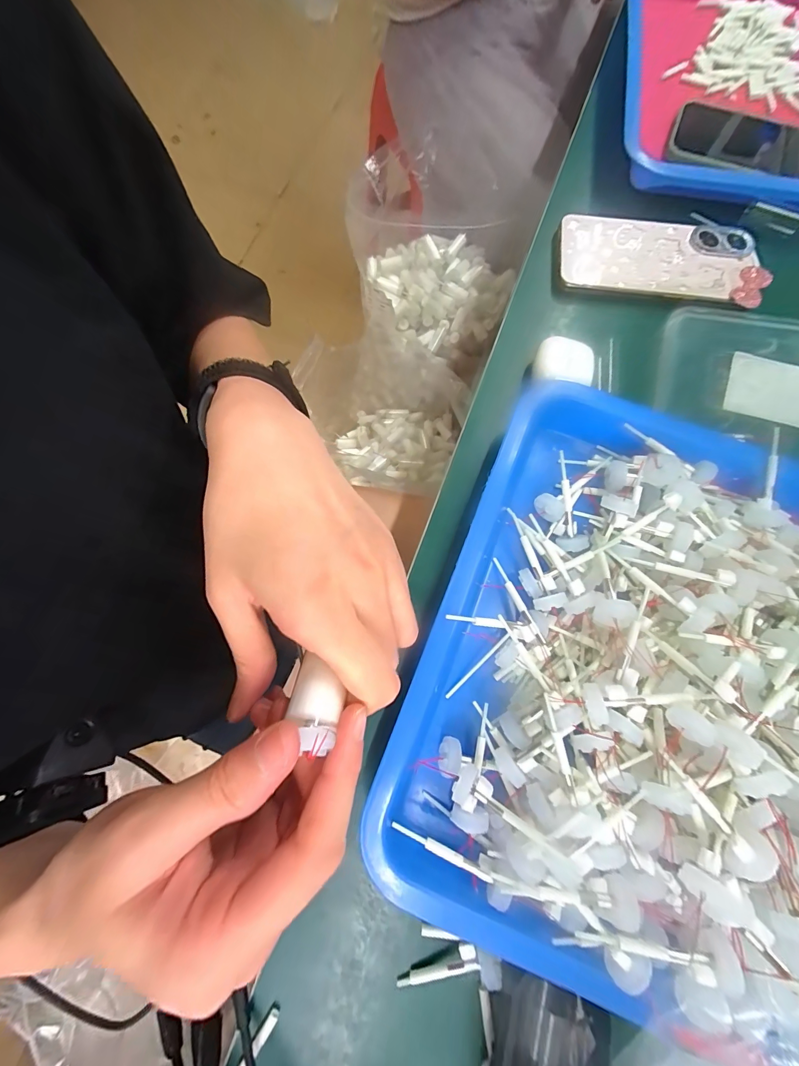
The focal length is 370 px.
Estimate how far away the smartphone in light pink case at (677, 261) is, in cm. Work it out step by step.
Endpoints: (557, 252), (773, 275)
True span ~ 18.7 cm
Span in the image = sqrt((773 - 557)**2 + (275 - 252)**2) = 217 px
Distance = focal length * true span / span in the image = 370 * 18.7 / 217 = 31.9 cm
